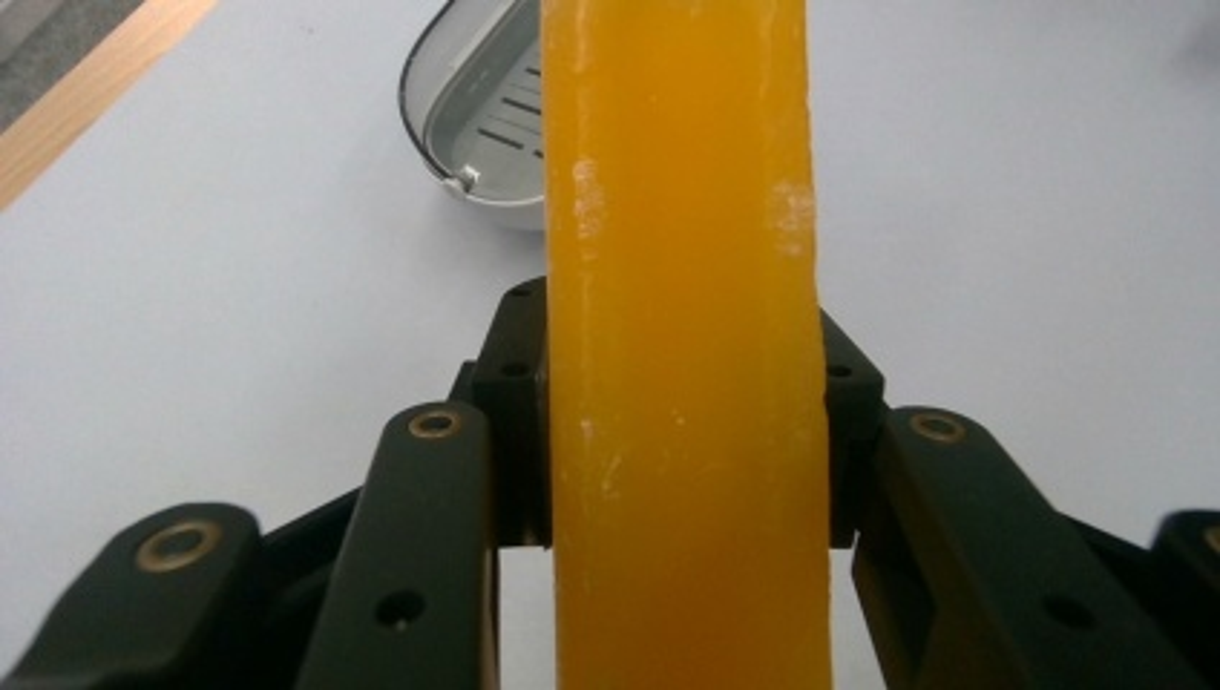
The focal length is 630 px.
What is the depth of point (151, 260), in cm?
27.8
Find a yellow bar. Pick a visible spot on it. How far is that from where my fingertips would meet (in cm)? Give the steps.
Where the fingertips would meet: at (637, 318), depth ≈ 10.8 cm
Yellow bar: at (689, 366), depth ≈ 7.5 cm
Ahead = object depth - fingertip depth = 7.5 - 10.8 = -3.3 cm
Right of the fingertips ≈ 0.5 cm
Down from the fingertips ≈ 0.7 cm
Straight-line distance = √(ahead² + right² + down²) = √((-3.3)² + 0.5² + 0.7²) = 3.4 cm
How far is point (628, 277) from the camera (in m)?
0.07
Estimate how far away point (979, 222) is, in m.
0.25
